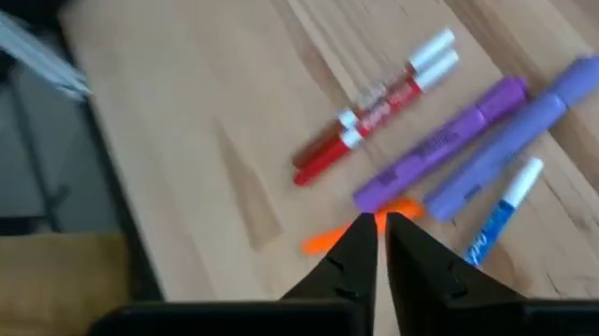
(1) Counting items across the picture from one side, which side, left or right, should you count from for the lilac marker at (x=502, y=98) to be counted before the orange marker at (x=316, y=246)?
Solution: Right
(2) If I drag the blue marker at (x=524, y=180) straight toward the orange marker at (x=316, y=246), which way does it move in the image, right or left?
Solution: Left
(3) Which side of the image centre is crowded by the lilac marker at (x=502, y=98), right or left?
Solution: Right
